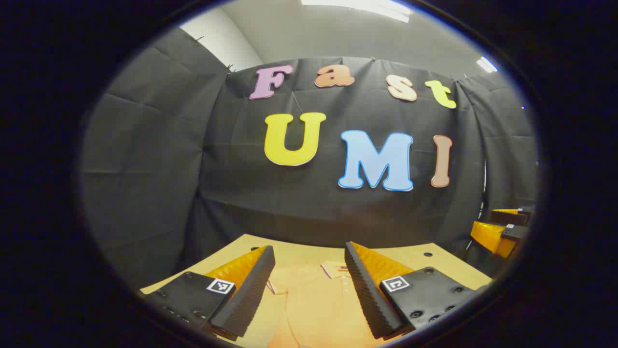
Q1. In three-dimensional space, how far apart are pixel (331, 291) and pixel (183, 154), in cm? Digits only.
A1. 117.8

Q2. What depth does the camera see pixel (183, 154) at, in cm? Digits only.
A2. 77.9

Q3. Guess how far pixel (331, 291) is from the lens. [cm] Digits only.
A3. 38.2

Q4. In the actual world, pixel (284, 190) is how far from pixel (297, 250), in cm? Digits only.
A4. 36.7

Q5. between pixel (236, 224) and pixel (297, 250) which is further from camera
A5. pixel (236, 224)

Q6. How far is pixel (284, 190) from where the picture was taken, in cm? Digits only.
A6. 82.4

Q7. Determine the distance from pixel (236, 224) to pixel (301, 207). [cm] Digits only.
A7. 45.5

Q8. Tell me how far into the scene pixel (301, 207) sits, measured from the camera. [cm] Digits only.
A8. 80.3

